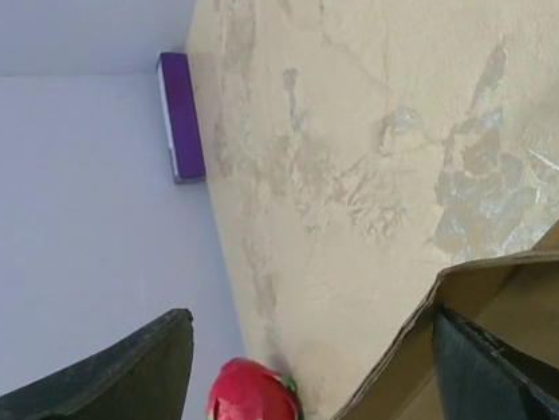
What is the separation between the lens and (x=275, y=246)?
0.56 m

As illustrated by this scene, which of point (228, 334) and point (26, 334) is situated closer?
point (26, 334)

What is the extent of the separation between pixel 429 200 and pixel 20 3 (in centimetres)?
59.0

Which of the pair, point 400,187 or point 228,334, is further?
point 228,334

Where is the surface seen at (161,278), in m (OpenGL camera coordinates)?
(-0.171, -0.100, -0.775)

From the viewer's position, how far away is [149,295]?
761mm

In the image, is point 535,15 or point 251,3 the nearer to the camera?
point 535,15

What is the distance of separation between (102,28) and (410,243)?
0.59 metres

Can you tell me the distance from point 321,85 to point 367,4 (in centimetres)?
8.6

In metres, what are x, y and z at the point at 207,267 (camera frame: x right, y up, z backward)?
(-0.108, -0.087, -0.799)

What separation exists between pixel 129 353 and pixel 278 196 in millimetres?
435

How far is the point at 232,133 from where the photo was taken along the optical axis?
25.53 inches

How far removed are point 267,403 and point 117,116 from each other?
0.51 meters

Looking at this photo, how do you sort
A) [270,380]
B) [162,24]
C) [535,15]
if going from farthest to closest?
[162,24]
[270,380]
[535,15]

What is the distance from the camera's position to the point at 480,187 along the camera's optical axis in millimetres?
268

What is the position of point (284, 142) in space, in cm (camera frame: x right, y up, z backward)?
(0.6, 6.2, -50.1)

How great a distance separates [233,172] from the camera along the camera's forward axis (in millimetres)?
665

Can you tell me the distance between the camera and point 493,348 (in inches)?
4.12

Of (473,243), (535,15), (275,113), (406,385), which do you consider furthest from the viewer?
(275,113)

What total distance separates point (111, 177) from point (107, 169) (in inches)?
0.54

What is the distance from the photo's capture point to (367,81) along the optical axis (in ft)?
1.17

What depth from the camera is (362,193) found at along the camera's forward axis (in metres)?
0.38

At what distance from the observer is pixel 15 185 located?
754 mm
